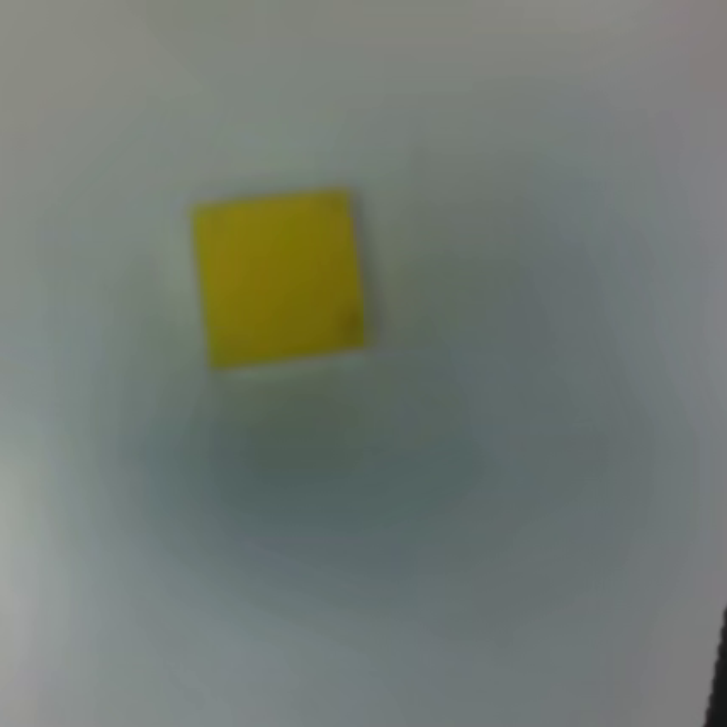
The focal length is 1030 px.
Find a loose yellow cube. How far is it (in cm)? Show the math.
Position in the image: (277, 277)
Edges: (270, 195), (290, 359)
Size in pixels = √((290 - 270)² + (359 - 195)²) = 165 px
Real size ≈ 4.3 cm
Depth = focal length · real size / size in pixels = 1030 · 4.3 / 165 = 26.8 cm
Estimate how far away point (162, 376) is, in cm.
29.8
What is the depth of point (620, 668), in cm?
30.5
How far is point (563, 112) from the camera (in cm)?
31.4
